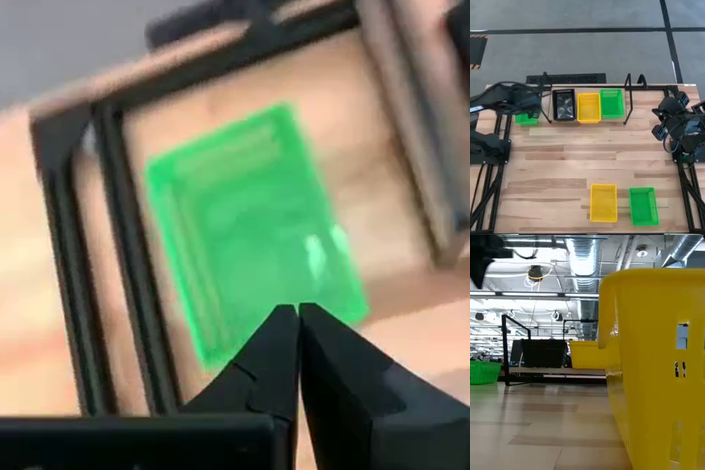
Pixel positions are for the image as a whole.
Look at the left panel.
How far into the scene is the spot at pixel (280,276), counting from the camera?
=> About 35.3 cm
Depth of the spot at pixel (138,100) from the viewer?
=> About 40.6 cm
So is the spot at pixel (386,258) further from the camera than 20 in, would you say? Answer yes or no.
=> No
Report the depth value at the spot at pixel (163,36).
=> About 74.1 cm
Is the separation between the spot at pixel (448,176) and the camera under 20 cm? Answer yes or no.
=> No
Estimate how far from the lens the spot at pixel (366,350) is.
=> About 7.8 cm
